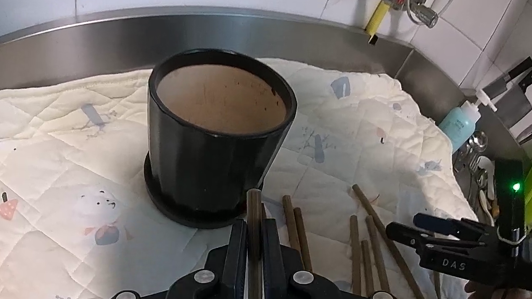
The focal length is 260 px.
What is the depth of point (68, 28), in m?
0.17
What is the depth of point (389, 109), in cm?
43.4
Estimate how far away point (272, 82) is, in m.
0.20
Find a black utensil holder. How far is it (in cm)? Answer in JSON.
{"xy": [214, 140], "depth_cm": 13.9}
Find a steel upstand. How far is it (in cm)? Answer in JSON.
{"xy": [88, 35], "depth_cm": 18.8}
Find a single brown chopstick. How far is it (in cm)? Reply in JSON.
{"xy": [254, 287], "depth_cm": 11.8}
